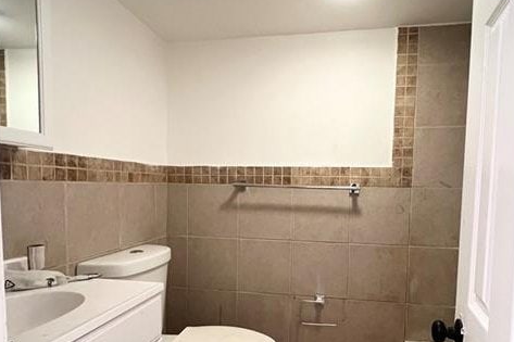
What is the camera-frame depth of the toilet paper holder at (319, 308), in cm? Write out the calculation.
Edge pixels: (299, 322), (336, 322)
Physical size across the view ~ 20.4 cm
Apparent size = 336 - 299 = 37 px
Focal length ~ 360 px
Distance = focal length * physical size / apparent size = 360 * 20.4 / 37 = 198.5 cm
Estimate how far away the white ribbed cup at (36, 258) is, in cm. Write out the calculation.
Edge pixels: (36, 243), (36, 270)
Physical size across the view ~ 9.2 cm
Apparent size = 270 - 243 = 27 px
Distance = focal length * physical size / apparent size = 360 * 9.2 / 27 = 122.7 cm
